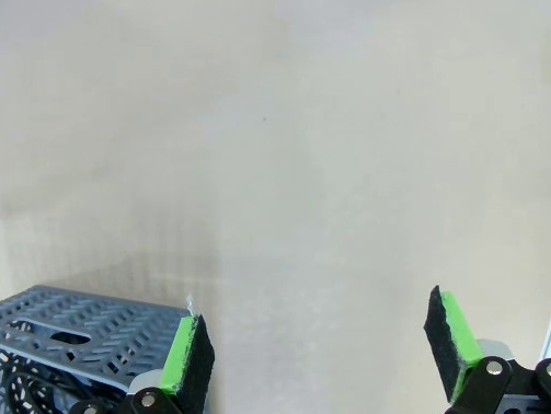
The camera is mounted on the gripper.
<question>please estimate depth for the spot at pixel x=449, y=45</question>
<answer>256 mm.</answer>
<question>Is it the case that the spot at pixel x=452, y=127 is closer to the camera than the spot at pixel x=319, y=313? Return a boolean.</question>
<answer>True</answer>
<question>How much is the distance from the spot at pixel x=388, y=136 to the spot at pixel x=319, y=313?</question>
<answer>147 mm.</answer>
